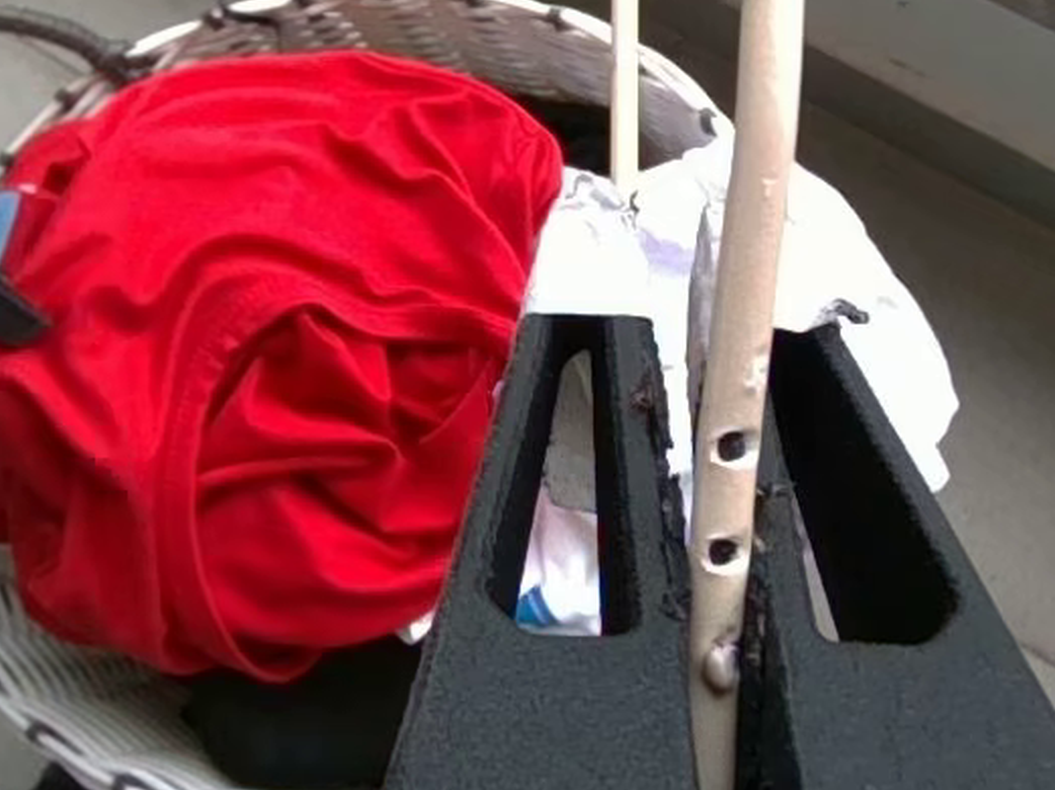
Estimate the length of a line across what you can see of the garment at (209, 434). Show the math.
Actual size: about 22.7 cm
Edges: (145, 659), (318, 53)
Size in pixels = sqrt((318 - 145)^2 + (659 - 53)^2) = 630 px
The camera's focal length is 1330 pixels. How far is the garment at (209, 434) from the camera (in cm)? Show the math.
Distance = focal length * actual size / size in pixels = 1330 * 22.7 / 630 = 47.9 cm
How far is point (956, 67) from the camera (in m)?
0.715
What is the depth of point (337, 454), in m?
0.450
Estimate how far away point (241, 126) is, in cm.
47.9
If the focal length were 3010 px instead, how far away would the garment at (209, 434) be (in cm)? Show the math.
Distance = focal length * actual size / size in pixels = 3010 * 22.7 / 630 = 108.5 cm
